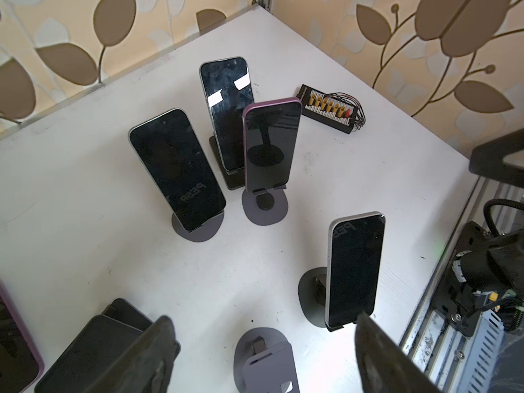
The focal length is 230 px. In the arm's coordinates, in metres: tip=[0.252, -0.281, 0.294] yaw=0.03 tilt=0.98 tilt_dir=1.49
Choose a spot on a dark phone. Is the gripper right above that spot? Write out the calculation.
Dark phone: at (163, 140)
Going straight down, the gripper lands at: (237, 331)
Error right in the picture ~ -0.103 m
Error up in the picture ~ 0.186 m
Picture right, in the arm's axes = (cos(yaw), sin(yaw)) = (cos(0.03), sin(0.03)) = (1.000, 0.030)
Picture up, in the arm's axes = (-sin(yaw), cos(yaw)) = (-0.030, 1.000)
Move = error right * picture right + error up * picture up = -0.103 * (1.000, 0.030) + 0.186 * (-0.030, 1.000) = (-0.109, 0.183) m
New position = tip + move = (0.252, -0.281) + (-0.109, 0.183) = (0.143, -0.098) m
Distance to move = sqrt((-0.109)**2 + 0.183**2) = 0.213 m
Lined up (within 0.02 m)? 0.213 >= 0.02, so no
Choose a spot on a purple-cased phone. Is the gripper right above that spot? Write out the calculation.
Purple-cased phone: at (270, 118)
Going straight down, the gripper lands at: (237, 331)
Error right in the picture ~ 0.020 m
Error up in the picture ~ 0.204 m
Picture right, in the arm's axes = (cos(yaw), sin(yaw)) = (cos(0.03), sin(0.03)) = (1.000, 0.030)
Picture up, in the arm's axes = (-sin(yaw), cos(yaw)) = (-0.030, 1.000)
Move = error right * picture right + error up * picture up = 0.020 * (1.000, 0.030) + 0.204 * (-0.030, 1.000) = (0.014, 0.205) m
New position = tip + move = (0.252, -0.281) + (0.014, 0.205) = (0.266, -0.076) m
Distance to move = sqrt(0.014**2 + 0.205**2) = 0.205 m
Lined up (within 0.02 m)? 0.205 >= 0.02, so no
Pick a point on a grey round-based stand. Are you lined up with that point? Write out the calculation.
Grey round-based stand: at (265, 208)
Going straight down, the gripper lands at: (237, 331)
Error right in the picture ~ 0.040 m
Error up in the picture ~ 0.181 m
Picture right, in the arm's axes = (cos(yaw), sin(yaw)) = (cos(0.03), sin(0.03)) = (1.000, 0.030)
Picture up, in the arm's axes = (-sin(yaw), cos(yaw)) = (-0.030, 1.000)
Move = error right * picture right + error up * picture up = 0.040 * (1.000, 0.030) + 0.181 * (-0.030, 1.000) = (0.035, 0.182) m
New position = tip + move = (0.252, -0.281) + (0.035, 0.182) = (0.287, -0.099) m
Distance to move = sqrt(0.035**2 + 0.182**2) = 0.185 m
Lined up (within 0.02 m)? 0.185 >= 0.02, so no
